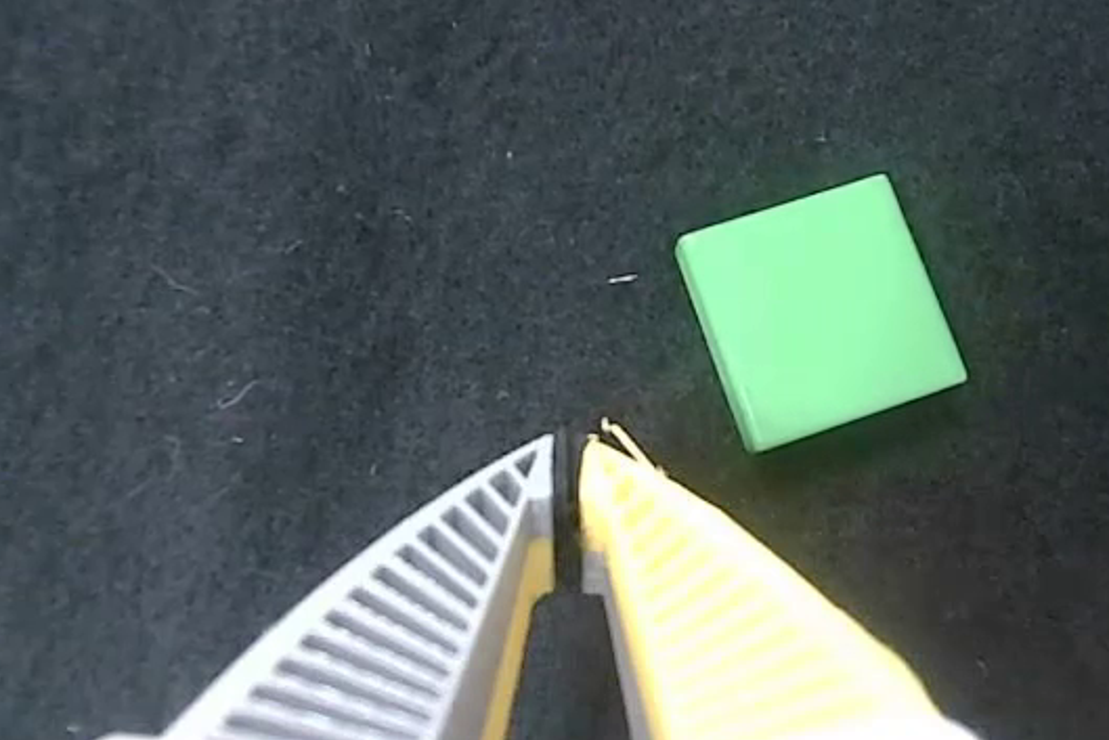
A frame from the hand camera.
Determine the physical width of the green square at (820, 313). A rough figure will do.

0.04 meters

